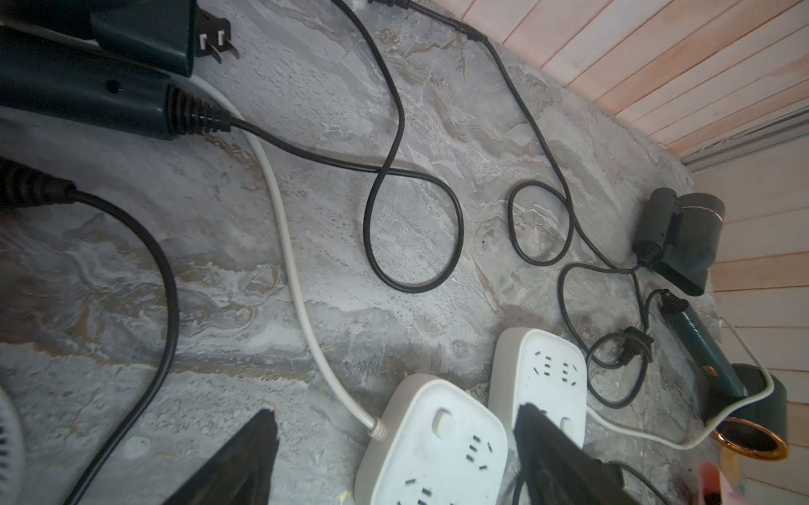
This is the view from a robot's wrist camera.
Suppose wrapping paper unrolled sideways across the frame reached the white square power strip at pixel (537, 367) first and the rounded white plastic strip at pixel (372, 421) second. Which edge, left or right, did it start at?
Right.

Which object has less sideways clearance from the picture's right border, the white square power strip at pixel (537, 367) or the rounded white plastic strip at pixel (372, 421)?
The white square power strip.

